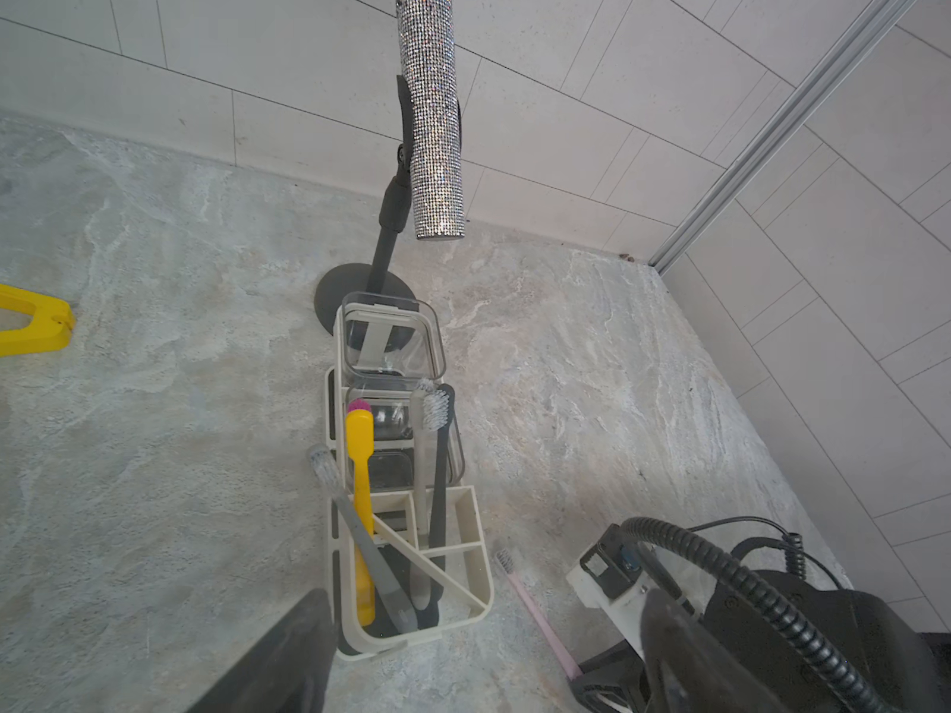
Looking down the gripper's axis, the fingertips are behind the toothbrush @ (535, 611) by 0.16 meters.
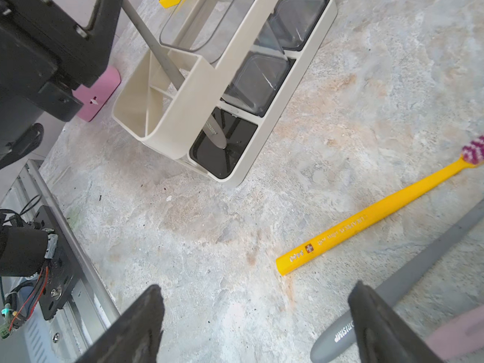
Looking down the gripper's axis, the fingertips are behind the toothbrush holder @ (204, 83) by 0.13 meters.
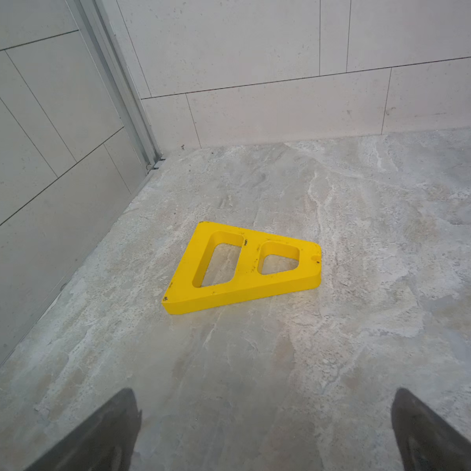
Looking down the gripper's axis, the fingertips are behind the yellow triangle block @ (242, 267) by 0.12 meters.
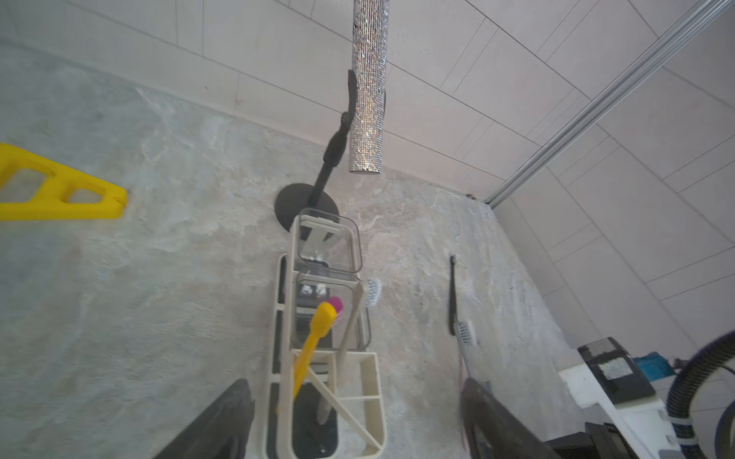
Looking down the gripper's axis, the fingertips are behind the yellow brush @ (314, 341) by 0.07 meters.
